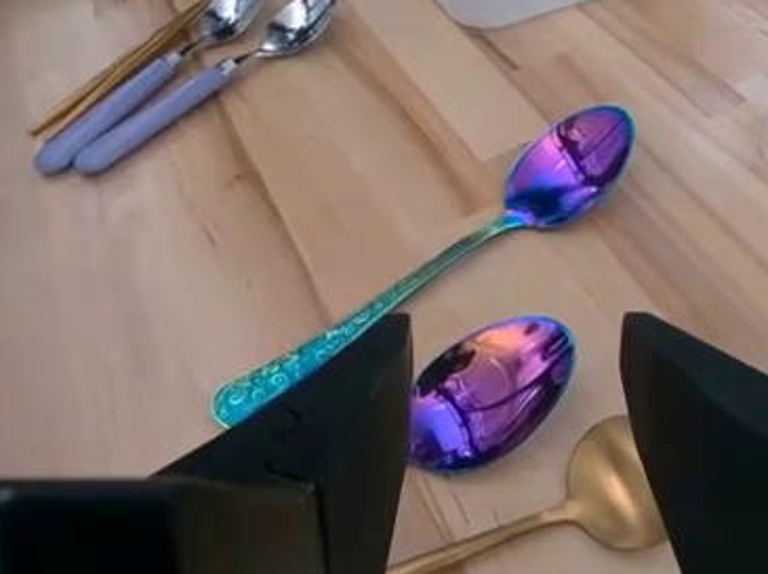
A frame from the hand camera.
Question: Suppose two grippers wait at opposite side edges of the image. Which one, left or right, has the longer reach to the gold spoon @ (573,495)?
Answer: left

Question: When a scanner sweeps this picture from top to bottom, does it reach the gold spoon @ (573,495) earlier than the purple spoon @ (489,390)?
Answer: no

